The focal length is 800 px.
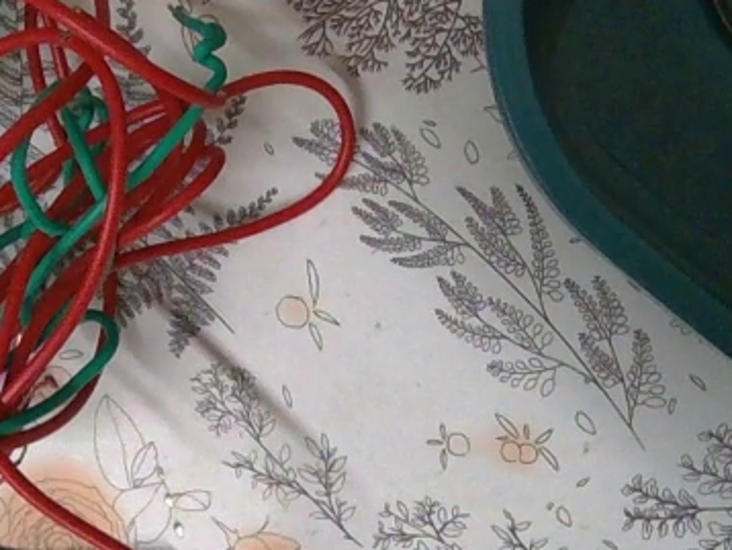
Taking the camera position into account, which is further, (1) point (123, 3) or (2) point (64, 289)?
(1) point (123, 3)

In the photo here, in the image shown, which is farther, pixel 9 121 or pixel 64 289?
pixel 9 121

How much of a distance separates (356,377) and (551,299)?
0.165 feet

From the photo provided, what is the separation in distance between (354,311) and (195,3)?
86 mm

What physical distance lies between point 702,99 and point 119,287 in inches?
5.70

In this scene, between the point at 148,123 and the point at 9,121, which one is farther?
the point at 9,121

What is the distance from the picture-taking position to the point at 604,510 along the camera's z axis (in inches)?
7.75

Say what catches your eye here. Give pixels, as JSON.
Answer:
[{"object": "teal bin", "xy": [538, 56]}]

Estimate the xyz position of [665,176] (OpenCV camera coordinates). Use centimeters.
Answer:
(6.7, -2.2, 18.6)

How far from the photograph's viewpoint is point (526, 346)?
0.643 ft

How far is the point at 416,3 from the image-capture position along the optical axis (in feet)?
0.64

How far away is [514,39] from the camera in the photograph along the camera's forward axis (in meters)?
0.12

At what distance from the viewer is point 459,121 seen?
19.4 centimetres

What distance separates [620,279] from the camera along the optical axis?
7.64 inches

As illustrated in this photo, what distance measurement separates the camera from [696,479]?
0.20 m

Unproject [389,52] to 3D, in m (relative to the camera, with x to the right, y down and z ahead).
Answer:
(0.005, -0.053, 0.195)

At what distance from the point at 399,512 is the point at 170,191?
0.318 feet

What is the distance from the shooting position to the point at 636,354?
195mm
